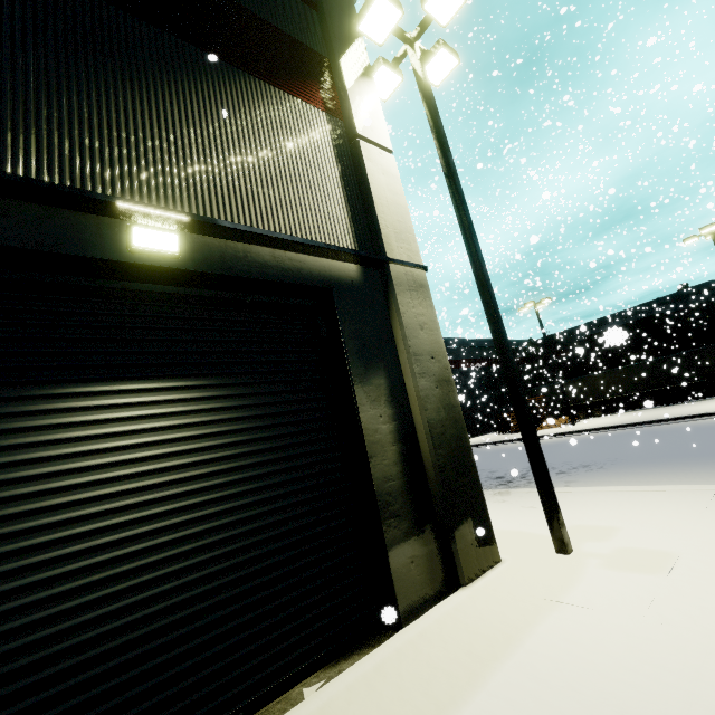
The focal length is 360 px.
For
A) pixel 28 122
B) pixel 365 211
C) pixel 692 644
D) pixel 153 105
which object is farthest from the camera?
pixel 365 211

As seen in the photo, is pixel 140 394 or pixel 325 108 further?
pixel 325 108

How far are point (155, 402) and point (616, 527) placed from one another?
6957 mm

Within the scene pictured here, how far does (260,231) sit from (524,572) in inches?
224

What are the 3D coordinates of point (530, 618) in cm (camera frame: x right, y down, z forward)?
(183, 276, 379)

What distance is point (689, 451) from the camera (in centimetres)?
1133

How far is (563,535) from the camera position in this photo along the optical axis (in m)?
5.19

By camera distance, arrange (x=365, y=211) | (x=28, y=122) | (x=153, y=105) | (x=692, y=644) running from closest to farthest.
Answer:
(x=692, y=644) → (x=28, y=122) → (x=153, y=105) → (x=365, y=211)

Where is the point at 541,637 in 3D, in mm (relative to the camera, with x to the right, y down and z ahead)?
(1771, 2697, 3445)

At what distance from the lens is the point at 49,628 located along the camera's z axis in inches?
110

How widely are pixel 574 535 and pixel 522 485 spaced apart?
611cm

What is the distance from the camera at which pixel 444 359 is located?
6.00m

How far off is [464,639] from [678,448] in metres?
13.0

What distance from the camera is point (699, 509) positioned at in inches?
228

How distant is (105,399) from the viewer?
3.45 metres

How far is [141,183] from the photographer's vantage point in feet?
13.0

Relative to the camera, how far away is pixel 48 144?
3.50m

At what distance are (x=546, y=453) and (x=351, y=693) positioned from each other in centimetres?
1709

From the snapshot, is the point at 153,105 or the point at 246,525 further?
the point at 153,105

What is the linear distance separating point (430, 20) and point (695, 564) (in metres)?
9.77

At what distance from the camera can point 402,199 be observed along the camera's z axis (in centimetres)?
668

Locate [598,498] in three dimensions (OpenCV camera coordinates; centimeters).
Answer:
(504, 296, 748)

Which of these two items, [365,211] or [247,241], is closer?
[247,241]
